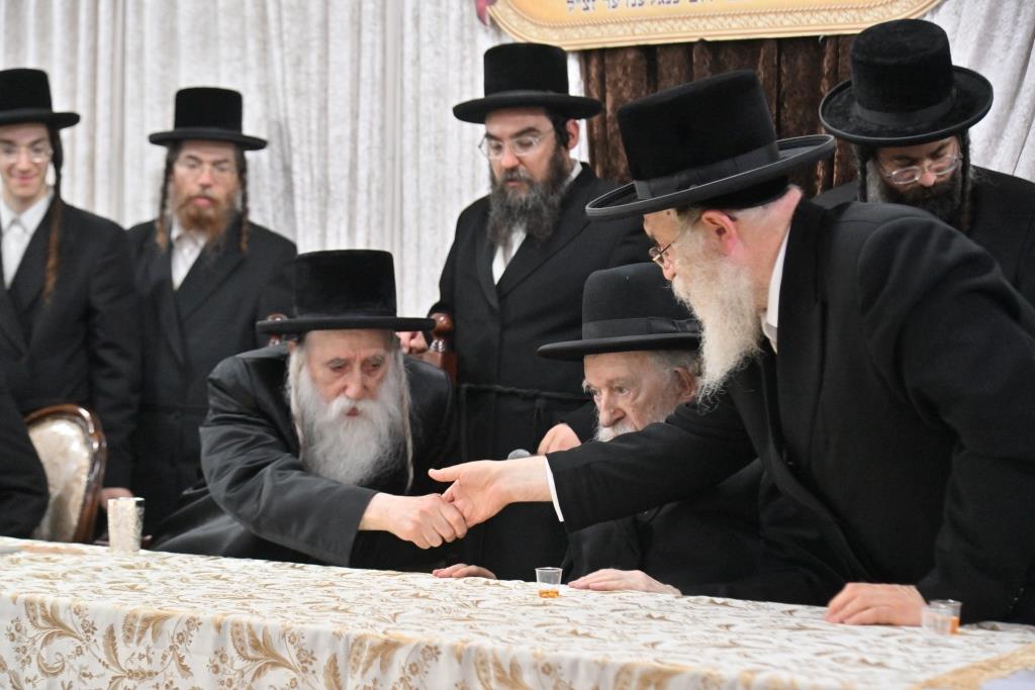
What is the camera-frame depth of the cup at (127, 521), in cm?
372.0
